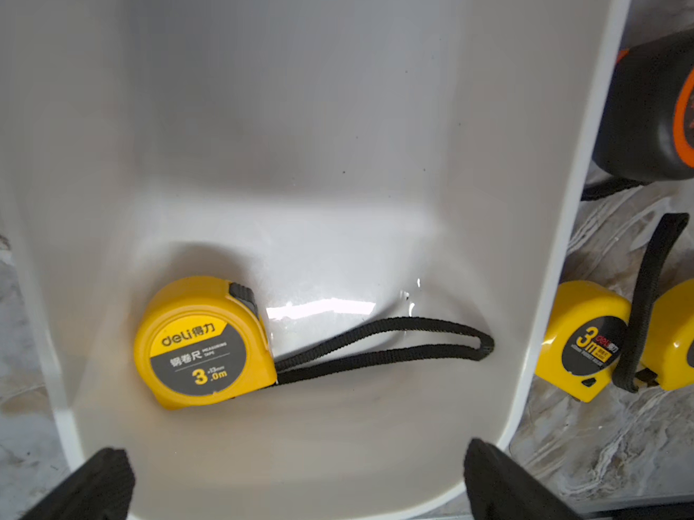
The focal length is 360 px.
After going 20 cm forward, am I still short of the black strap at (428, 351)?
nope
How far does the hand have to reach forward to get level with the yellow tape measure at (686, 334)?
9.1 cm
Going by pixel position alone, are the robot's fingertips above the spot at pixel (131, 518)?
yep
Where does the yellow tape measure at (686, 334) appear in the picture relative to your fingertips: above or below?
above
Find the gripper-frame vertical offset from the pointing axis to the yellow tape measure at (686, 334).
2.9 cm down
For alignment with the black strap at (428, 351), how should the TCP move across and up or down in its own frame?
6.0 cm to the right, 2.0 cm down
